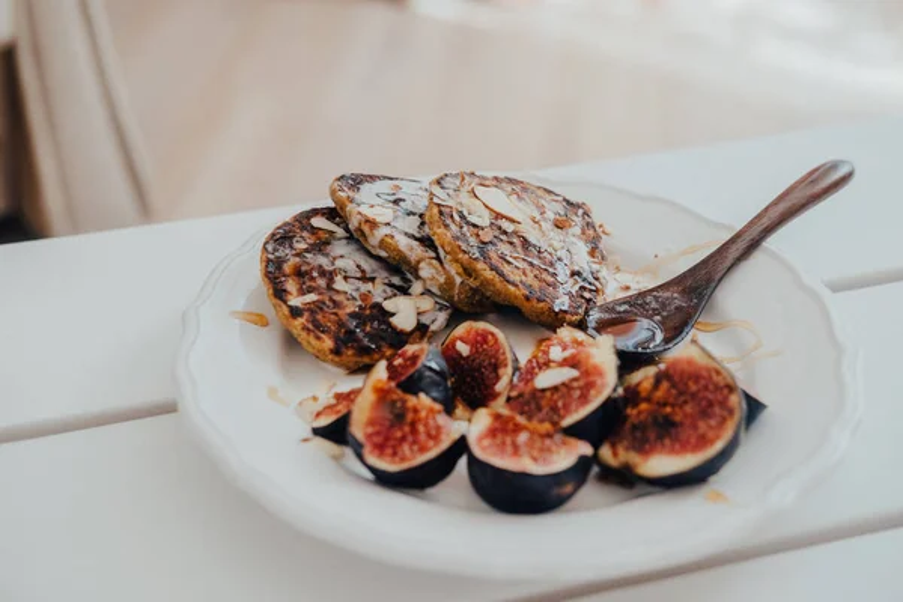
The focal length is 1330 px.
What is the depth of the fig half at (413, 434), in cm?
43.0
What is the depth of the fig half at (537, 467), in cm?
41.6
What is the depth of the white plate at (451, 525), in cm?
43.2
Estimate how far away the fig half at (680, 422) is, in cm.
43.2
